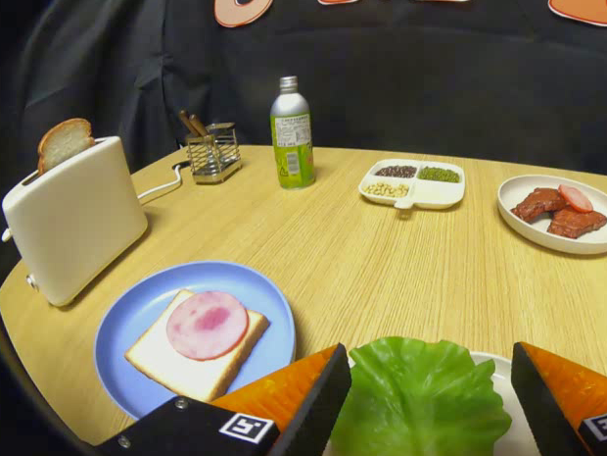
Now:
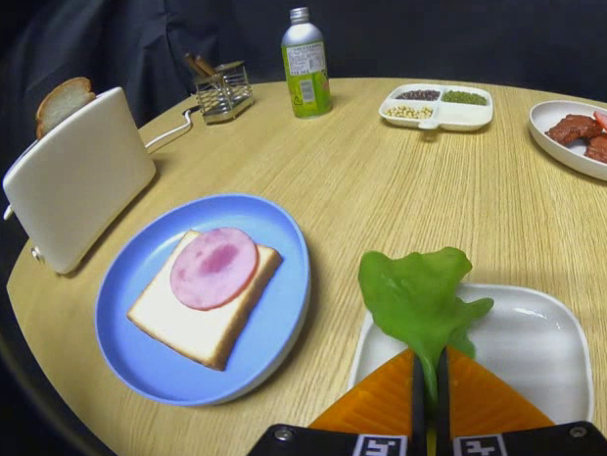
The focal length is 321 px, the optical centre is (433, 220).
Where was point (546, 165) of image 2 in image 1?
[512, 240]
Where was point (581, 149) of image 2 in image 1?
[545, 223]
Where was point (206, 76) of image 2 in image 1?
[198, 136]
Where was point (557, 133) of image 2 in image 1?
[523, 209]
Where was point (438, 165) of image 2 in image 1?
[411, 242]
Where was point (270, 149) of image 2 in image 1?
[257, 217]
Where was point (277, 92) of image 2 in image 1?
[265, 157]
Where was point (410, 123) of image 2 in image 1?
[387, 201]
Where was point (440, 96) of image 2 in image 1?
[416, 173]
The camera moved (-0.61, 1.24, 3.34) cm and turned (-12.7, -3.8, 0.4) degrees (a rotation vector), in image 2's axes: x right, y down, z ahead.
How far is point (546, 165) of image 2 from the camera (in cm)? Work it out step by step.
In image 1: (512, 240)
Lens distortion: too large to triangulate
Estimated depth: about 35.0 cm
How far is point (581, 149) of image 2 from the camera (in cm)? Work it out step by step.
In image 1: (545, 223)
Lens distortion: too large to triangulate
Estimated depth: about 36.9 cm
